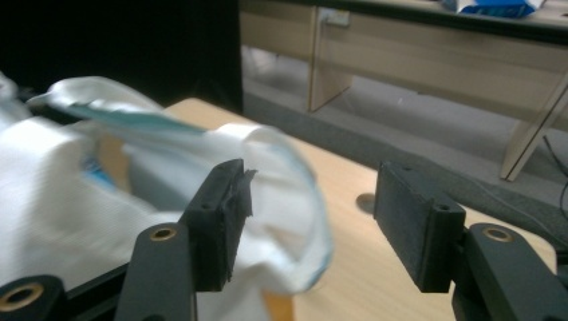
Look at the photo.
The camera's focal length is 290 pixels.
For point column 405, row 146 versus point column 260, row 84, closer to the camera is point column 405, row 146.
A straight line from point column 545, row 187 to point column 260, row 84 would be 1.85 m long.
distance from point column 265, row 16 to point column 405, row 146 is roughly 1.15 m
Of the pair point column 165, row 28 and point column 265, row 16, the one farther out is point column 265, row 16.
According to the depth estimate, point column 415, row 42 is 1.39 m from the camera.
